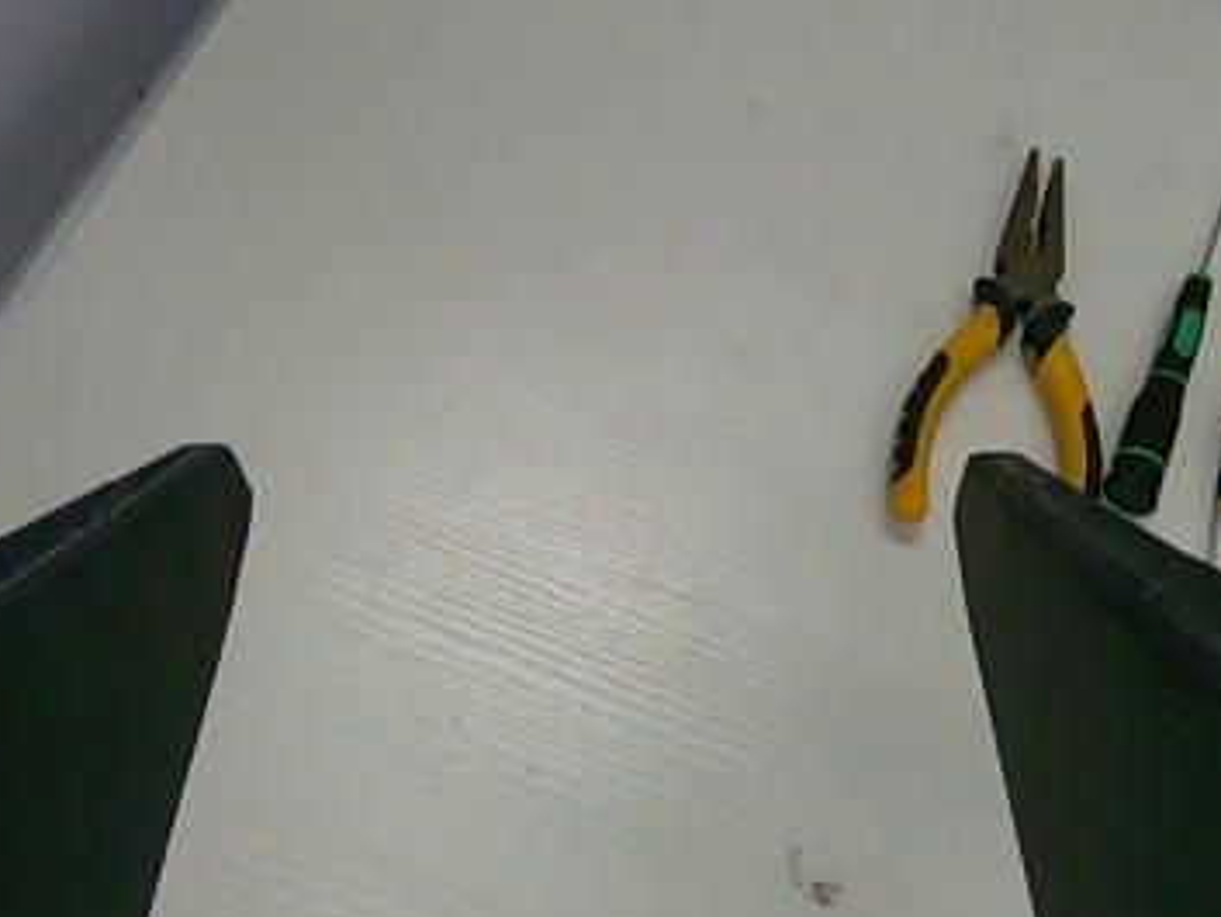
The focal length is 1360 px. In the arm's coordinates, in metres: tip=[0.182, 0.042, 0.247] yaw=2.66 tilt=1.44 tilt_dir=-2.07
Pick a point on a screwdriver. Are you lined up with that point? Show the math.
Screwdriver: pixel (1153, 423)
Spot straight below the gripper: (530, 868)
Offset right in the image ≈ 0.193 m
Offset up in the image ≈ 0.137 m
Image right, in the arm's axes = (cos(yaw), sin(yaw)) = (cos(2.66), sin(2.66)) = (-0.886, 0.463)
Image up, in the arm's axes = (-sin(yaw), cos(yaw)) = (-0.463, -0.886)
Move = offset right · image right + offset up · image up = 0.193 · (-0.886, 0.463) + 0.137 · (-0.463, -0.886) = (-0.234, -0.032) m
Goal = tip + move = (0.182, 0.042) + (-0.234, -0.032) = (-0.052, 0.010) m
Length of the move = √((-0.234)² + (-0.032)²) = 0.236 m
Lined up (within 0.02 m)? 0.236 ≥ 0.02, so no
